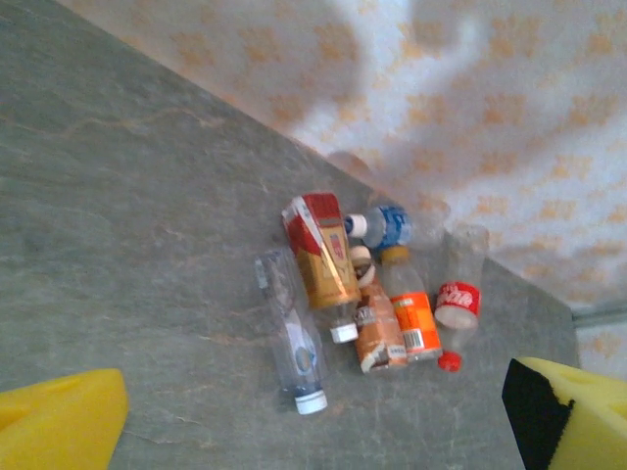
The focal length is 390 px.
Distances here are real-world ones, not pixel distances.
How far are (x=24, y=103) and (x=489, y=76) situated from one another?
0.512 metres

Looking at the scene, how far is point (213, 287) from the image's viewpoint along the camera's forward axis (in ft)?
1.425

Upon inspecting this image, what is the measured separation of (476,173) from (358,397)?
1.187ft

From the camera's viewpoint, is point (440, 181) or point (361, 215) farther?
point (440, 181)

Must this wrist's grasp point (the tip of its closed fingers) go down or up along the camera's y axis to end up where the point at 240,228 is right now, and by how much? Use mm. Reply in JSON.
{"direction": "up", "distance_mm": 44}

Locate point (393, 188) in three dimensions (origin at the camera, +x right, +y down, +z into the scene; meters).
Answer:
(0.140, -0.079, 0.638)

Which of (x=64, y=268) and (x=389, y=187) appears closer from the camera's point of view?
(x=64, y=268)

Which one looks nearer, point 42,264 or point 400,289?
point 42,264

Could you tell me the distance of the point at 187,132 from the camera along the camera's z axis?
490 millimetres

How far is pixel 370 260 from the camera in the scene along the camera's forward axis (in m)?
0.527

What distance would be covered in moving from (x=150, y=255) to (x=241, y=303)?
113 millimetres

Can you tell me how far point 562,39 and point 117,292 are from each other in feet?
1.716

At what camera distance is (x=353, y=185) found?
0.613 metres

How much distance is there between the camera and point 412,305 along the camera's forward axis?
1.668 ft

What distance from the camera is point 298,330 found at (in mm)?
413

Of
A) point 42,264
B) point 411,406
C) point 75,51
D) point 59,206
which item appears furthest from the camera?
point 411,406

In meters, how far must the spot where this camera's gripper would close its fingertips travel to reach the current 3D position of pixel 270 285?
0.329

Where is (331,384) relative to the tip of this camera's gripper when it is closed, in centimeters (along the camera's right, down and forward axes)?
(2.7, 14.6, 37.4)

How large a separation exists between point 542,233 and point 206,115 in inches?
22.68

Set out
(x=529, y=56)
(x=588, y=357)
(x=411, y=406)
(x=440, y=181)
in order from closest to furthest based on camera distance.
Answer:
1. (x=529, y=56)
2. (x=411, y=406)
3. (x=440, y=181)
4. (x=588, y=357)

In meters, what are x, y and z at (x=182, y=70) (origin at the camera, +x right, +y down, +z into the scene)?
(-0.170, -0.223, 0.517)

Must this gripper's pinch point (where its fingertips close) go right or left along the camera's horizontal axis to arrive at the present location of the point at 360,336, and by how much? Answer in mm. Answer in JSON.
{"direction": "right", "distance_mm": 62}

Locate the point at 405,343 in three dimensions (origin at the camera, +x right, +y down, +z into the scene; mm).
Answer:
(125, 139, 497)

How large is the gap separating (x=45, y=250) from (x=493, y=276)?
2.297ft

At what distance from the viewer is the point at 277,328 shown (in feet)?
1.366

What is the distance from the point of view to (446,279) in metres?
0.607

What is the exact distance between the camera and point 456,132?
0.520m
